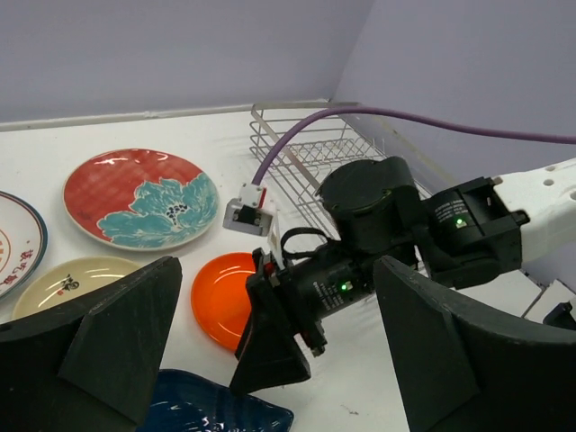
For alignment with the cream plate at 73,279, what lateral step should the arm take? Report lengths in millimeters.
left: 253 mm
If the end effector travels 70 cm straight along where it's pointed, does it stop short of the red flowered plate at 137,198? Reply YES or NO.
NO
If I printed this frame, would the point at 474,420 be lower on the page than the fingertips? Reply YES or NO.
YES
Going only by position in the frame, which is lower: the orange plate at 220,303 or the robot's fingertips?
the orange plate at 220,303
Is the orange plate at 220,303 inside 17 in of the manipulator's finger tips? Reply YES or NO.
YES
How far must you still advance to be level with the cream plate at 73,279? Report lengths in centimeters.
13 cm
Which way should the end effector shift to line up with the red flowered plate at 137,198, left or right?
left
